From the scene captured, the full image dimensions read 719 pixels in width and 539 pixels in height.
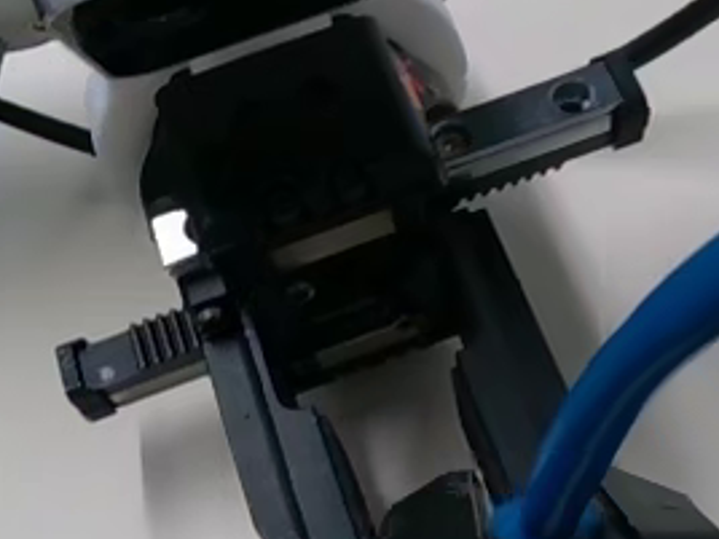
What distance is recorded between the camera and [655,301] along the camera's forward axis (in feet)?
0.197

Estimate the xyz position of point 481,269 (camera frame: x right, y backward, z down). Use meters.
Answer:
(0.018, -0.154, 0.000)

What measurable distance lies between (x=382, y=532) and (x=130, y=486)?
0.142 metres

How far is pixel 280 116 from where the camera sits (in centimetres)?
14.8

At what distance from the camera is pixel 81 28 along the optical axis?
10.7 centimetres

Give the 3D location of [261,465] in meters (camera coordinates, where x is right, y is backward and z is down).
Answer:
(-0.013, -0.141, 0.026)

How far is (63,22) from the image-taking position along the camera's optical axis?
0.343 feet

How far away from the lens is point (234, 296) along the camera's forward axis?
15.0 centimetres

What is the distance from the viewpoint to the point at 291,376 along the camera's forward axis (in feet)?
0.540

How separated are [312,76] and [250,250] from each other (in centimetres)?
2.5

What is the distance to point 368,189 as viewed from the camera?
5.70 inches

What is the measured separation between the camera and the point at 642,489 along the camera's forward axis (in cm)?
8.2

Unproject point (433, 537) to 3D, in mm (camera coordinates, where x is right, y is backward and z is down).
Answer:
(5, -75, 19)

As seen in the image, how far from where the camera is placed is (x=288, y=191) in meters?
0.146

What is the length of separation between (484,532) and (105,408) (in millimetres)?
115
